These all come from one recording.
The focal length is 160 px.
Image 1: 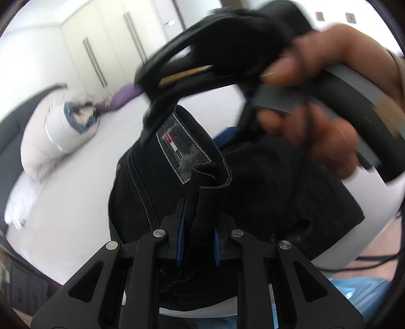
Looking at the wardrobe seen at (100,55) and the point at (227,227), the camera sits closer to the point at (227,227).
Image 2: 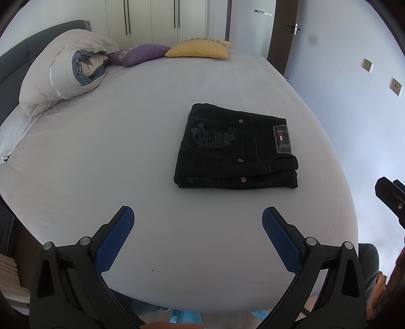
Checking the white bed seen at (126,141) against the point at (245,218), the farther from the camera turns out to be the white bed seen at (126,141).
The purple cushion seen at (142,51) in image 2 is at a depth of 680 mm.
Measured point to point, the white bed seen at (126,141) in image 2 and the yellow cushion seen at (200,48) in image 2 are 763 mm apart.
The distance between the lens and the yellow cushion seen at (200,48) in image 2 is 704 mm.
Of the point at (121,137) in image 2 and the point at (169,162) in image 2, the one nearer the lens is the point at (169,162) in image 2.
